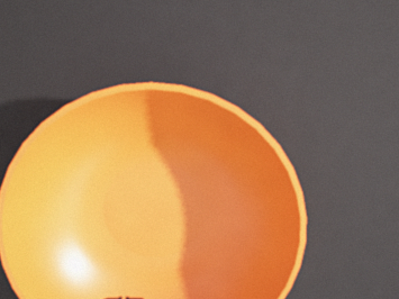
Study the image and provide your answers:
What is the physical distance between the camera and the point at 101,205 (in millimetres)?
235

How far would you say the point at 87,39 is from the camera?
218mm

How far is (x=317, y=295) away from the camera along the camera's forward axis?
0.270 metres

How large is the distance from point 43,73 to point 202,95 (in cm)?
10.6

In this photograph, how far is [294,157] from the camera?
0.246m

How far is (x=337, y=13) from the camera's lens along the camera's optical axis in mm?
230

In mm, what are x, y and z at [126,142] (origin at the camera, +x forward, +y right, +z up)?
(224, -47, 4)

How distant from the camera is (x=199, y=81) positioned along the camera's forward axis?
229mm

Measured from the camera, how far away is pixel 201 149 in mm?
229

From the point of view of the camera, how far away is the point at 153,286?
245 mm

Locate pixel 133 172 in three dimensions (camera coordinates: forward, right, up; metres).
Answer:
(0.233, -0.044, -0.015)

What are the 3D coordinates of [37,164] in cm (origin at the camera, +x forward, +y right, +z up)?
(19.7, -9.2, -0.8)

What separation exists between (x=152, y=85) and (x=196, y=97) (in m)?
0.023

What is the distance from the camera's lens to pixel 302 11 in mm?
227
